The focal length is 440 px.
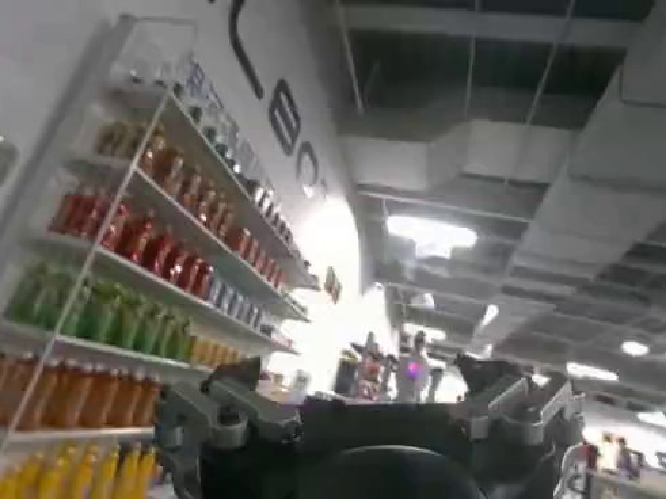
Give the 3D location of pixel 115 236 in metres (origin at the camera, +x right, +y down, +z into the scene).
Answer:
(-0.720, -0.042, 1.476)

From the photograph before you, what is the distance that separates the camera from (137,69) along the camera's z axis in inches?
65.36

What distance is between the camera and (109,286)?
152.8cm

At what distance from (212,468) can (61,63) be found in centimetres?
167.9

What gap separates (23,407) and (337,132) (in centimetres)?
310.9

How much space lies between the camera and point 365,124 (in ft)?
12.214

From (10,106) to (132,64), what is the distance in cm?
47.8

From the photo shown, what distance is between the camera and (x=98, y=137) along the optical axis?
153.4 cm

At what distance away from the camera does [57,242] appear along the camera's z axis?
1.335m

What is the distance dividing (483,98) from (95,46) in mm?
2756

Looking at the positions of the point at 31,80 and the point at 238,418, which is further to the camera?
the point at 31,80

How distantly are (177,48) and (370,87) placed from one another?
2.347 meters

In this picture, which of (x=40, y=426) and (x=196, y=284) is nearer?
(x=40, y=426)

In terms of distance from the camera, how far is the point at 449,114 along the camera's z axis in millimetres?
3487

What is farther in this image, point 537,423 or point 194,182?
point 194,182

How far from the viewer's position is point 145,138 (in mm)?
1432

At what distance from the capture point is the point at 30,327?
128.7 centimetres

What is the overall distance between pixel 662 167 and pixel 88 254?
301.5cm

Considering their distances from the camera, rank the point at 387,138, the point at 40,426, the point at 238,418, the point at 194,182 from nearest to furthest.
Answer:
the point at 238,418 → the point at 40,426 → the point at 194,182 → the point at 387,138

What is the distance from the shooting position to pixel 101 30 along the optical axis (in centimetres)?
154.8

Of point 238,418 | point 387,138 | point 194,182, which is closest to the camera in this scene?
point 238,418

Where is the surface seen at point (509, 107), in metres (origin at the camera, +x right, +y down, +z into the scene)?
(1.314, -1.052, 3.272)

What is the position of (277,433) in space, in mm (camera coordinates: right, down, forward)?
(-16, 54, 130)
